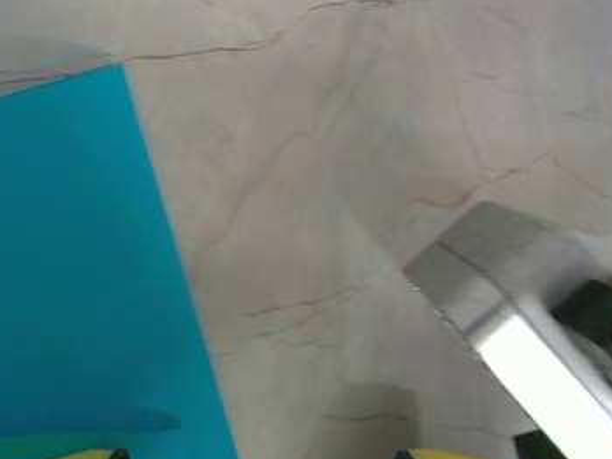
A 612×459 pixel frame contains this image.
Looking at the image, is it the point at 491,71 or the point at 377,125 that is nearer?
the point at 377,125

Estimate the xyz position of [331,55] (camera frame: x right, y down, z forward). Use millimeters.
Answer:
(5, -35, 139)

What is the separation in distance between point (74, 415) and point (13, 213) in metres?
0.032

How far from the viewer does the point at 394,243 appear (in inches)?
6.25

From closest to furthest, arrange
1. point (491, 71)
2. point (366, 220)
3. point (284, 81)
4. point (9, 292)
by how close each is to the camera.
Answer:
point (9, 292), point (284, 81), point (366, 220), point (491, 71)

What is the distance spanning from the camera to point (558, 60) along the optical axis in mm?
211

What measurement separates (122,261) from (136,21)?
3.8 centimetres

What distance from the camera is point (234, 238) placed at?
0.124 metres

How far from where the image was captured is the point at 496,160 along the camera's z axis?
0.188 meters

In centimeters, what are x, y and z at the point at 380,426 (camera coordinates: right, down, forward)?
(1.7, 4.5, 16.0)

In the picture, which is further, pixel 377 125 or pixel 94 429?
pixel 377 125

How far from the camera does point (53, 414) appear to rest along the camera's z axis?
0.100 meters

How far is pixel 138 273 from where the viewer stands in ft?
0.359

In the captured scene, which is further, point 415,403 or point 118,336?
point 415,403

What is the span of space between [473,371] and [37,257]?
0.418 ft

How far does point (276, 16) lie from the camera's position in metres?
0.128

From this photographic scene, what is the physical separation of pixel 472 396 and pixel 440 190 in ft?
0.191

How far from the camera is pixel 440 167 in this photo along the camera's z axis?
0.170 metres

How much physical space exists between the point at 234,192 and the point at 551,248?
0.053m

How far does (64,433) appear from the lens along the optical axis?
4.00 inches

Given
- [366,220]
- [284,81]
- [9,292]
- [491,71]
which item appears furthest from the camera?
[491,71]

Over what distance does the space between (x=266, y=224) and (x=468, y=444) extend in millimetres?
97

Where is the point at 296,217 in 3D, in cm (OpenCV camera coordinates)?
(-0.2, -0.2, 13.5)
